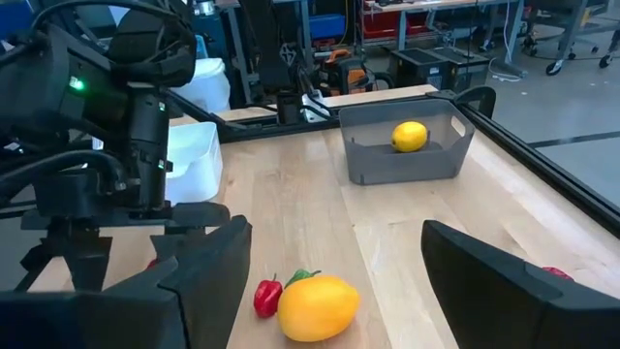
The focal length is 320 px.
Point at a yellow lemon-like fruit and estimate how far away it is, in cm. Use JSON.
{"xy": [410, 135], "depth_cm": 52.1}
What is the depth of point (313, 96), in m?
0.760
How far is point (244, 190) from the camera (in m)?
0.524
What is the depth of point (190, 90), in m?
2.204
